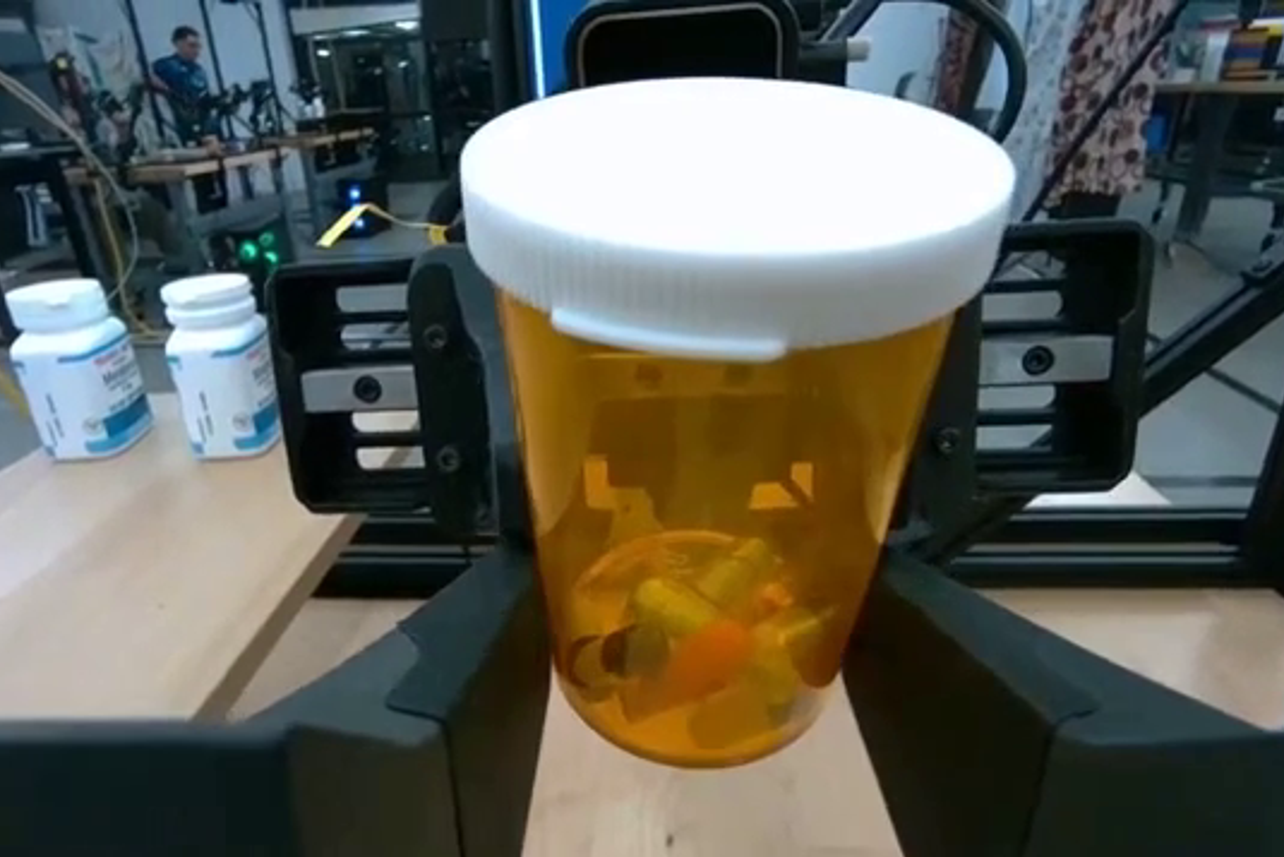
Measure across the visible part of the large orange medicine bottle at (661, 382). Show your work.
Physical span ≈ 7.2 cm
Edges: (554, 663), (776, 82)
Span in the image = √((776 - 554)² + (663 - 82)²) = 622 px
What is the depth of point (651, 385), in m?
0.063
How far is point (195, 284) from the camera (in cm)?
37.4
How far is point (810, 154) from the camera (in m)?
0.067
